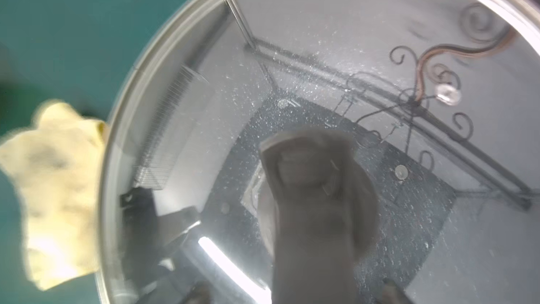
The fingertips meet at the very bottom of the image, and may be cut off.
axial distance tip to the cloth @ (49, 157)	6.3 inches
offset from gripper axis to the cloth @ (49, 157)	9.8 inches to the left; 0.9 inches down
